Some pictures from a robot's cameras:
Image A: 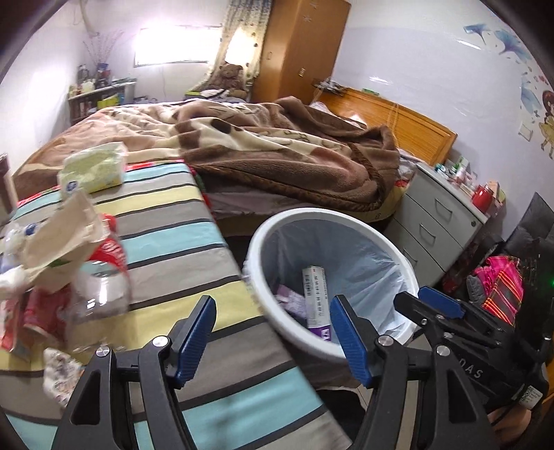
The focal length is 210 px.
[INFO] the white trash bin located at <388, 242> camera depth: 309 mm
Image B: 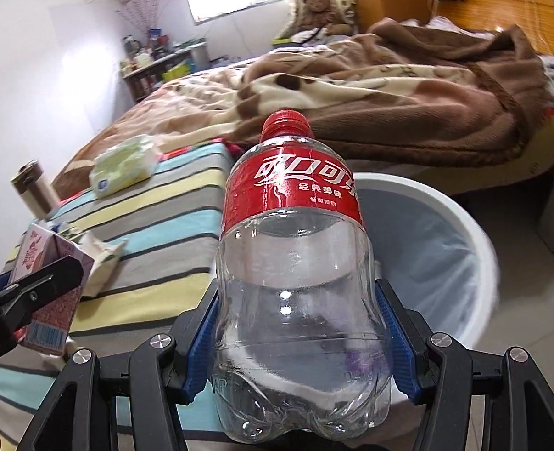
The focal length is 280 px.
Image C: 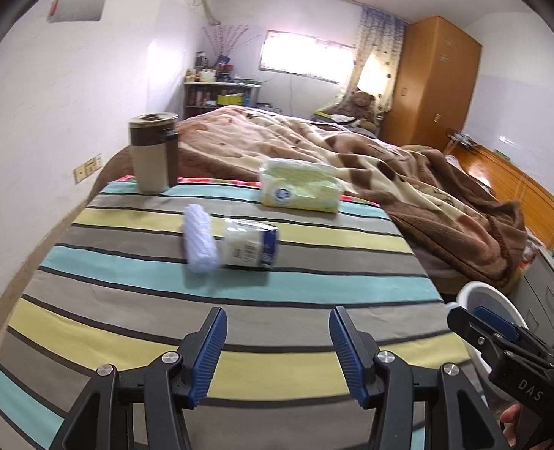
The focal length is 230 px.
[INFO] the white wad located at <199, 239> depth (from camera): 249 mm
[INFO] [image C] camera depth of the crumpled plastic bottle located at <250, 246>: 239 mm
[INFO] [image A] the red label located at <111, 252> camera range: 143 mm
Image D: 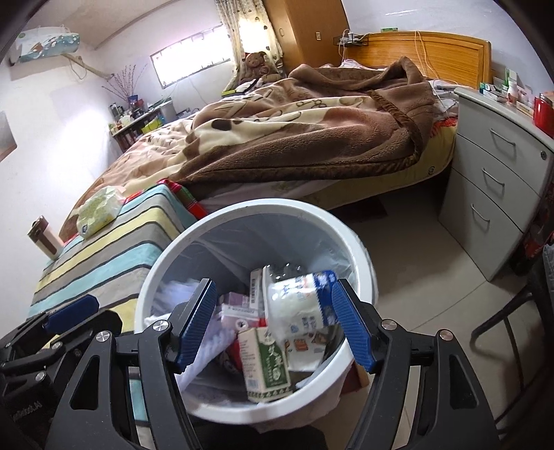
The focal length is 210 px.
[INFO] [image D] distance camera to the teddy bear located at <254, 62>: 1854 mm
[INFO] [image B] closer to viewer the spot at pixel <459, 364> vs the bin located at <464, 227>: The spot at pixel <459, 364>
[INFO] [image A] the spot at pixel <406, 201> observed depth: 820 mm
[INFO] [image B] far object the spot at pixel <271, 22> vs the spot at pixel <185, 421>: The spot at pixel <271, 22>
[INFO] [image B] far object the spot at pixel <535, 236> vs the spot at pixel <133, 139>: The spot at pixel <535, 236>
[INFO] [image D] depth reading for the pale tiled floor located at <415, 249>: 689 mm
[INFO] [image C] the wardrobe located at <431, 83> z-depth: 1424 mm
